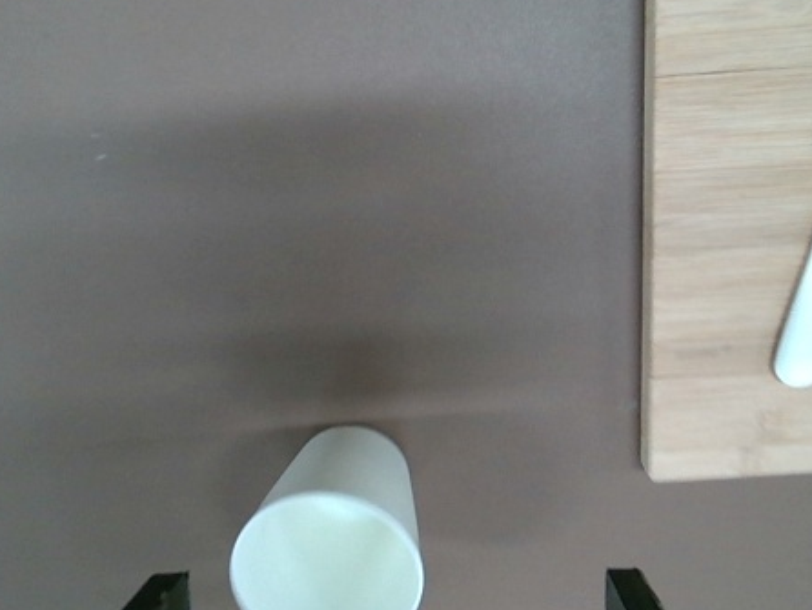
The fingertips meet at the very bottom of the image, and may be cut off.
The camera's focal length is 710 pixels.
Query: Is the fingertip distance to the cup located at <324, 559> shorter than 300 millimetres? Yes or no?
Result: yes
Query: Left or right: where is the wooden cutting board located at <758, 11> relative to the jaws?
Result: right
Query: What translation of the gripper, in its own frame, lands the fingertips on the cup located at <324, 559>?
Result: 43 millimetres to the left / 66 millimetres down / 154 millimetres forward
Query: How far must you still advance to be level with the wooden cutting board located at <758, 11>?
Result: ~130 millimetres
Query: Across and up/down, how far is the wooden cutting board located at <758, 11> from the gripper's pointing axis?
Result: 135 millimetres to the right / 169 millimetres up
